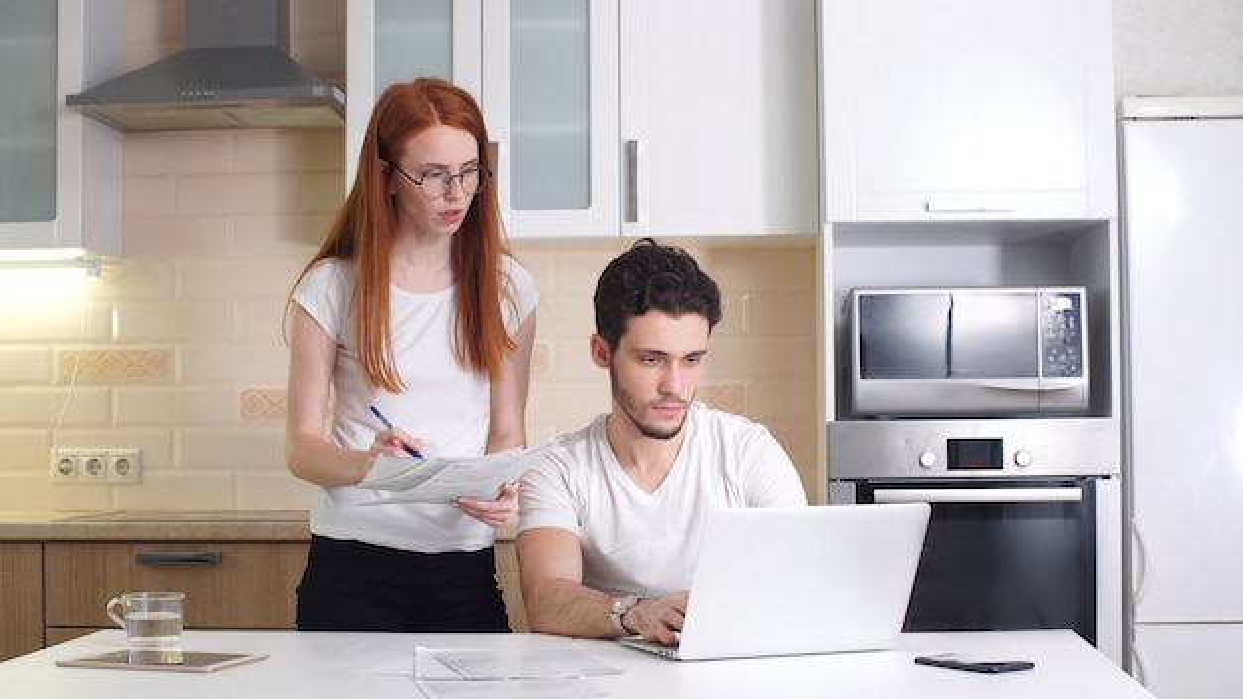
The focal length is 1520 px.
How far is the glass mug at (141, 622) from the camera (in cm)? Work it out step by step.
Opposite edges: (106, 612), (184, 612)
Actual size across the view ≈ 9.9 cm
Size in the image = 184 - 106 = 78 px
Distance = focal length · actual size / size in the image = 1520 · 9.9 / 78 = 192.9 cm
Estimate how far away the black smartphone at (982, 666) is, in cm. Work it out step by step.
Opposite edges: (914, 660), (1032, 669)
Actual size across the view ≈ 14.3 cm
Size in the image = √((1032 - 914)² + (669 - 660)²) = 118 px
Distance = focal length · actual size / size in the image = 1520 · 14.3 / 118 = 184.2 cm
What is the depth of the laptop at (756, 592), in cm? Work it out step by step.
Opposite edges: (621, 641), (903, 627)
Actual size across the view ≈ 34.3 cm
Size in the image = √((903 - 621)² + (641 - 627)²) = 282 px
Distance = focal length · actual size / size in the image = 1520 · 34.3 / 282 = 184.9 cm
